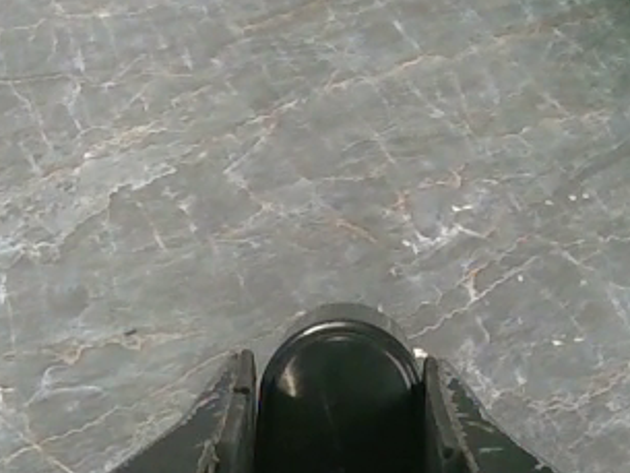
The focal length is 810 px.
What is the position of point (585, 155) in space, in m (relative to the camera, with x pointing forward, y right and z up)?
(0.397, 0.134, 0.040)

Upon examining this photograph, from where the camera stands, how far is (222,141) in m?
0.365

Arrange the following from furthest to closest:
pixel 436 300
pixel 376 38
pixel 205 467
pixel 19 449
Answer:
pixel 376 38, pixel 436 300, pixel 19 449, pixel 205 467

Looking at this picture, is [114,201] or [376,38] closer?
[114,201]

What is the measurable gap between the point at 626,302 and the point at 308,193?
0.501ft

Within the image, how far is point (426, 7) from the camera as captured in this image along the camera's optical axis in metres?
0.426

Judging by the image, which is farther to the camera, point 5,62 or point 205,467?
point 5,62

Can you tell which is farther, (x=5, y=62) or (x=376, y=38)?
(x=376, y=38)

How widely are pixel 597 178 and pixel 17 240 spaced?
0.873ft

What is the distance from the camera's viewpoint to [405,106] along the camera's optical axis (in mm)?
392

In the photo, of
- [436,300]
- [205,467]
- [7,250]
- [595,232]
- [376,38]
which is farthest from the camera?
[376,38]

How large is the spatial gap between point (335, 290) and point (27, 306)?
0.121 metres

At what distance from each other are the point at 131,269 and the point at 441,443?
240 millimetres

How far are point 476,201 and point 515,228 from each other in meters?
0.022

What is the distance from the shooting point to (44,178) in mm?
341

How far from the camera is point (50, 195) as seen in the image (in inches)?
13.31

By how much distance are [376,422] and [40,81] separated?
11.36 inches

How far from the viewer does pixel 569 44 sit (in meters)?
0.431

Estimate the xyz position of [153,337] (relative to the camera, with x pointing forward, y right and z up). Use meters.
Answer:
(0.316, -0.062, -0.040)

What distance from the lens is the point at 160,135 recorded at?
36.1 centimetres

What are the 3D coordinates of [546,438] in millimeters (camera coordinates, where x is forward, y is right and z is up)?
(323, 95, -83)

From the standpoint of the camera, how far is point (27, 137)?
0.349 m

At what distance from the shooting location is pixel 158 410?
11.93 inches
